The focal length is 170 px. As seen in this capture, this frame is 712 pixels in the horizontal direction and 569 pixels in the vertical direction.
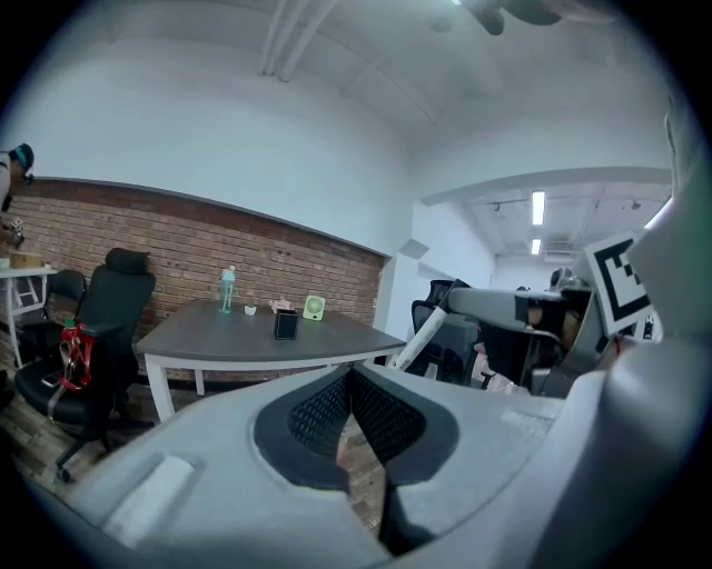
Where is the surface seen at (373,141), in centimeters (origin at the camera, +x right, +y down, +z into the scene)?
(20.3, -158.5, 155.4)

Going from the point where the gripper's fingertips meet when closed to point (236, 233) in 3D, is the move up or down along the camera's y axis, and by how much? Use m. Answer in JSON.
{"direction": "up", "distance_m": 0.411}

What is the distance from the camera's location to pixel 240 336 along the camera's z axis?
0.605 m

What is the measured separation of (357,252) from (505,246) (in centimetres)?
548.5

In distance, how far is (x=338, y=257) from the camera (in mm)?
1581

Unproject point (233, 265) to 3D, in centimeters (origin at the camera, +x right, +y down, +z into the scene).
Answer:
(-88.9, -12.8, 106.5)

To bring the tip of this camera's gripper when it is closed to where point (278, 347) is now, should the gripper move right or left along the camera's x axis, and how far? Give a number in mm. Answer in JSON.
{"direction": "left", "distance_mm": 309}

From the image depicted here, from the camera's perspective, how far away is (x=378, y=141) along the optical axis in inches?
63.12

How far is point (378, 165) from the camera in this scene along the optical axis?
63.69 inches

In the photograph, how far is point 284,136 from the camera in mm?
1035

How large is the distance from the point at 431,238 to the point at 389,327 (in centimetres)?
114.5

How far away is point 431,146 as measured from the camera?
170.1cm

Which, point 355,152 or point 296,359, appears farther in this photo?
point 355,152

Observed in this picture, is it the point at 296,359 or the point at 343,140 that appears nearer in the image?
the point at 296,359

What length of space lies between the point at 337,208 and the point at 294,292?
2.672 feet

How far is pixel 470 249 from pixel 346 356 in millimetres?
3808

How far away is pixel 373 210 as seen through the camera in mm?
1608

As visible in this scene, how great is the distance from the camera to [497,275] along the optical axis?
188.62 inches

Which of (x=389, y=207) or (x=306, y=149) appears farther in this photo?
(x=389, y=207)

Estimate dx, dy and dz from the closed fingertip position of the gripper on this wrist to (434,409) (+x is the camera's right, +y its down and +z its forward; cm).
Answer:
(2.4, -0.1, -5.4)

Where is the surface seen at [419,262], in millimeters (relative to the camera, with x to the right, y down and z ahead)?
(867, -266, 2157)

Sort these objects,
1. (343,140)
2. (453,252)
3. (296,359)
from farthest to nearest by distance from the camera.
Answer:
(453,252) > (343,140) > (296,359)

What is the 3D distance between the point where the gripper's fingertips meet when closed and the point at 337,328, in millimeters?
973

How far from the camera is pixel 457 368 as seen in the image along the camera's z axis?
0.866 metres

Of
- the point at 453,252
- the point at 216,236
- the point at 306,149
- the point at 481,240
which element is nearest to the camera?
the point at 216,236

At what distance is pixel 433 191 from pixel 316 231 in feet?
4.479

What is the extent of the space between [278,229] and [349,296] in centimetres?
90.9
